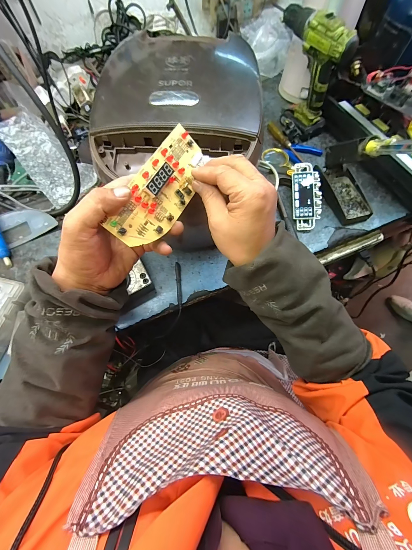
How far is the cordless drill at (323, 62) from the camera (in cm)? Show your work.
Endpoints: (304, 6), (304, 140)
Physical size: about 32.7 cm
Apparent size = 140 - 6 = 134 px
Focal length: about 230 px
Distance from the camera = focal length * physical size / apparent size = 230 * 32.7 / 134 = 56.1 cm
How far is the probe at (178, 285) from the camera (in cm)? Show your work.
Endpoints: (177, 261), (180, 308)
Physical size: about 9.5 cm
Apparent size = sqrt((180 - 177)^2 + (308 - 261)^2) = 47 px
Distance from the camera = focal length * physical size / apparent size = 230 * 9.5 / 47 = 46.5 cm
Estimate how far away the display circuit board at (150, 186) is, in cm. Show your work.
Endpoints: (194, 141), (123, 243)
Physical size: about 13.9 cm
Apparent size = sqrt((194 - 123)^2 + (243 - 141)^2) = 124 px
Distance from the camera = focal length * physical size / apparent size = 230 * 13.9 / 124 = 25.8 cm
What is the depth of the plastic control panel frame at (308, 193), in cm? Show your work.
Endpoints: (305, 162), (308, 231)
Physical size: about 15.4 cm
Apparent size = sqrt((308 - 305)^2 + (231 - 162)^2) = 69 px
Distance from the camera = focal length * physical size / apparent size = 230 * 15.4 / 69 = 51.3 cm
